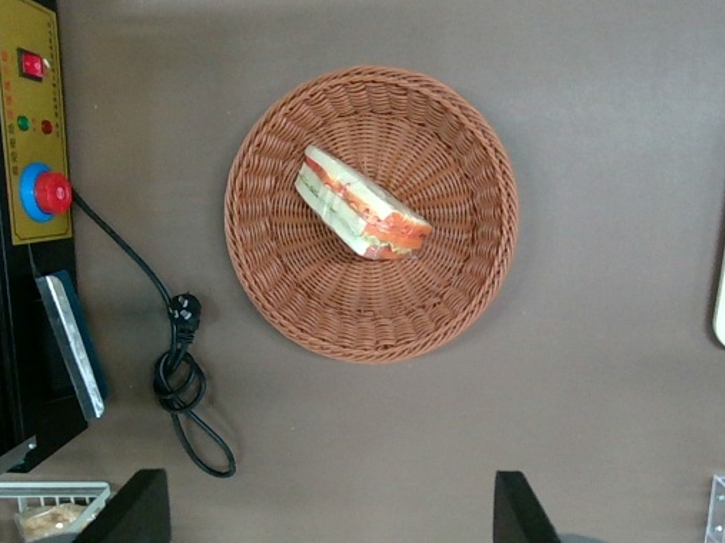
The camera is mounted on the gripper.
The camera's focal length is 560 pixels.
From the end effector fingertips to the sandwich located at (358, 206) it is thirty-six centimetres.
